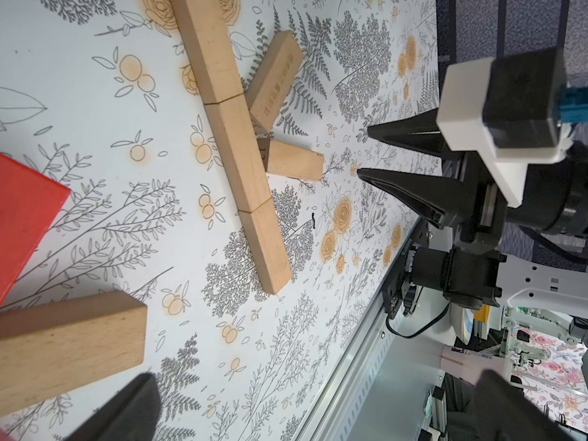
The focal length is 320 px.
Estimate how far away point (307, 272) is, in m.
0.328
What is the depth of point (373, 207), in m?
0.441
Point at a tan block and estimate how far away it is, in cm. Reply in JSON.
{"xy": [45, 350], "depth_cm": 13.1}
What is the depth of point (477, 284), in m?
0.488
